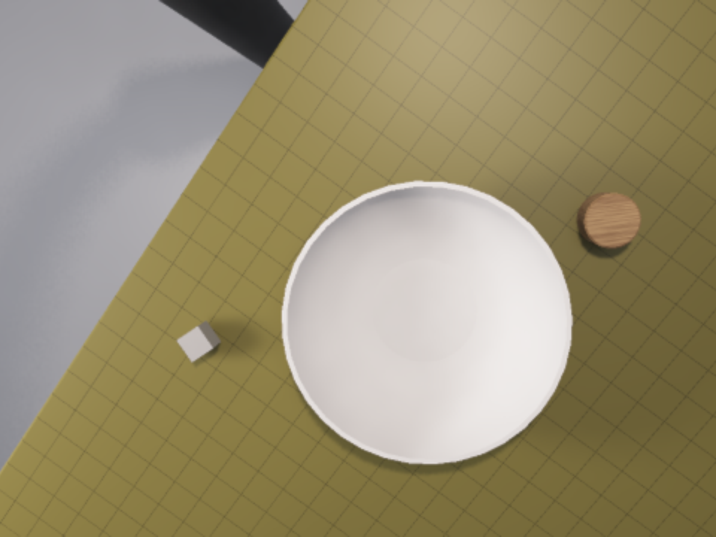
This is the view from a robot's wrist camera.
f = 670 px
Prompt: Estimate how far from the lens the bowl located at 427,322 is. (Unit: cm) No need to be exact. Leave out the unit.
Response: 45

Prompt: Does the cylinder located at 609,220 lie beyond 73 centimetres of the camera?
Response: No

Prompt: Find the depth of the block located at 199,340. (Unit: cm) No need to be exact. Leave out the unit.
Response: 46

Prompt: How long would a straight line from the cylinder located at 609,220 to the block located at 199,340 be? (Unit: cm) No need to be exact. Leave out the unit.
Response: 28

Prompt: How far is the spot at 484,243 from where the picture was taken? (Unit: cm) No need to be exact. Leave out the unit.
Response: 43

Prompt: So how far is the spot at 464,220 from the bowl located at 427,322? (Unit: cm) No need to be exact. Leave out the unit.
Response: 8

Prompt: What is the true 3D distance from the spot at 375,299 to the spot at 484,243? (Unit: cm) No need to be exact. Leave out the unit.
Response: 8

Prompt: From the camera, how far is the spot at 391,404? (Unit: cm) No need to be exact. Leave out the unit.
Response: 45

